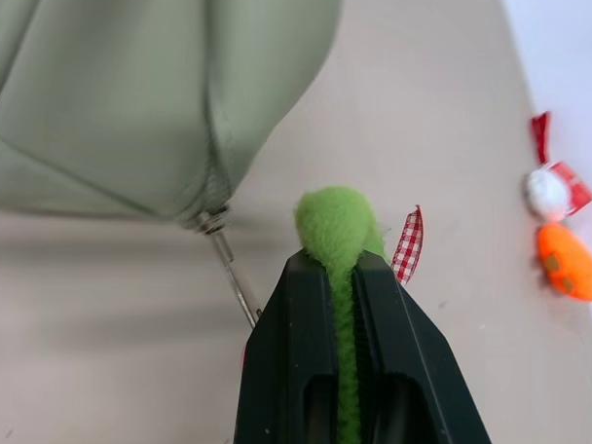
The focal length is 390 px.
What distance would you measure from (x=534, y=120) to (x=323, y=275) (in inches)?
22.58

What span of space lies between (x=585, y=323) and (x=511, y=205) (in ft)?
0.66

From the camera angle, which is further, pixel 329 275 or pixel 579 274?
pixel 579 274

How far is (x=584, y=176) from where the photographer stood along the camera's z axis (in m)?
0.51

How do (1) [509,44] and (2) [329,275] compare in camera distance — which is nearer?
(2) [329,275]

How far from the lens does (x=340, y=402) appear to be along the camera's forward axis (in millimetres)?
66

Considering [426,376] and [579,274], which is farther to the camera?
[579,274]

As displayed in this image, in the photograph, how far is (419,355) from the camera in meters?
0.06

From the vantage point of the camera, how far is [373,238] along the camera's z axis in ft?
0.30

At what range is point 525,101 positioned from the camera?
54.0 cm

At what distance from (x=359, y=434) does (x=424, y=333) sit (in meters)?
0.02

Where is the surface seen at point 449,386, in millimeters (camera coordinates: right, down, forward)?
(24, 26, 60)

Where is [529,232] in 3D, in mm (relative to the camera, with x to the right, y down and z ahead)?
(273, 12, 453)

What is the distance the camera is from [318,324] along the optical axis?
65 mm

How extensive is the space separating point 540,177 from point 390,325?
0.49 meters

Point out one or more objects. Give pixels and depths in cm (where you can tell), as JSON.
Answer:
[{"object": "thin metal link", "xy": [229, 269]}, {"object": "lime-green plush keychain", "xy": [336, 231], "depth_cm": 8.4}, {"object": "red checked tag", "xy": [406, 244]}]

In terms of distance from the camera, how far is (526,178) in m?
0.48

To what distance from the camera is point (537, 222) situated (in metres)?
0.47
